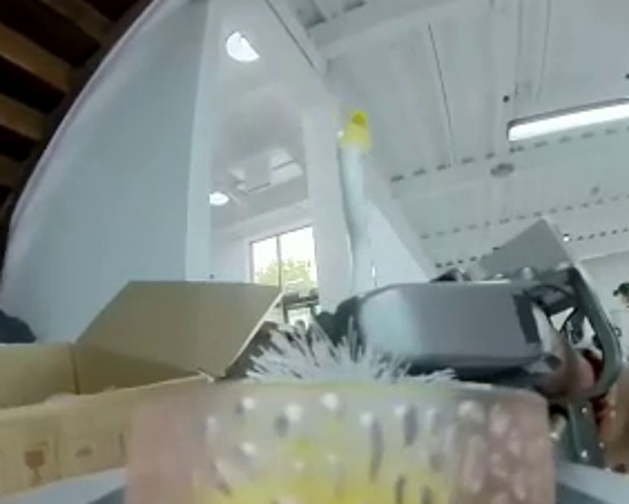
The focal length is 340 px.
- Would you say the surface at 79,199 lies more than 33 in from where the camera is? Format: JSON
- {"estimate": true}
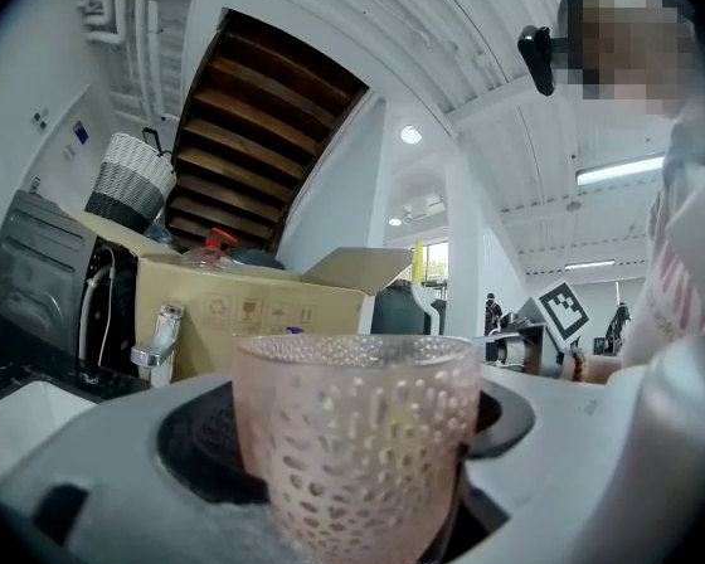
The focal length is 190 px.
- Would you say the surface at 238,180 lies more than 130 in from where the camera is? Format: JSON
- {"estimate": false}
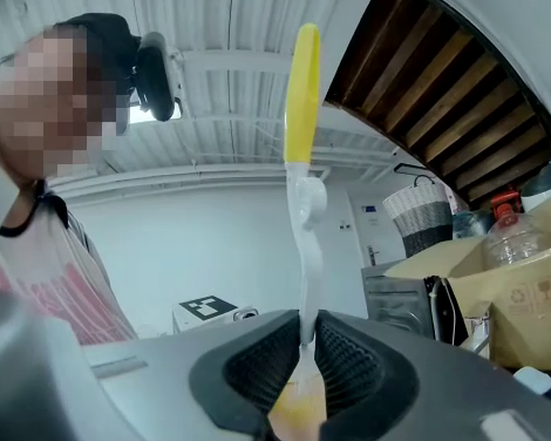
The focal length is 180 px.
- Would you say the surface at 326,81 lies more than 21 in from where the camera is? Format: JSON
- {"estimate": true}
